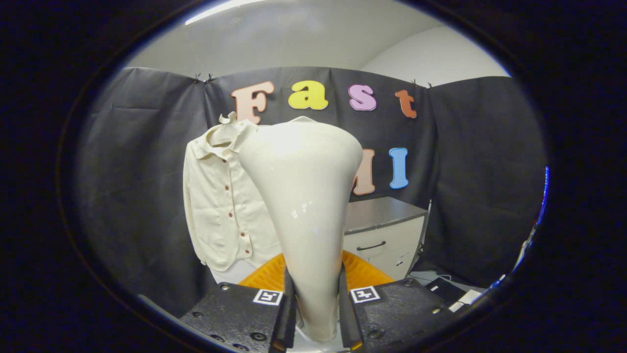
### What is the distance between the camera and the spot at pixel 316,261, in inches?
Looking through the camera, the spot at pixel 316,261 is about 3.7 in away.

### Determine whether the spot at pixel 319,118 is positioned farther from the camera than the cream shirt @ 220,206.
Yes.

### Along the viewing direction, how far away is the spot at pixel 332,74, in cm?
The depth of the spot at pixel 332,74 is 83.8 cm.

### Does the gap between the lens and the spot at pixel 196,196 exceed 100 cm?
No.

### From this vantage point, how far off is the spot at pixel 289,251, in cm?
The distance from the camera to the spot at pixel 289,251 is 10.1 cm.

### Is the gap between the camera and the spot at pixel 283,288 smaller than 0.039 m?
No.

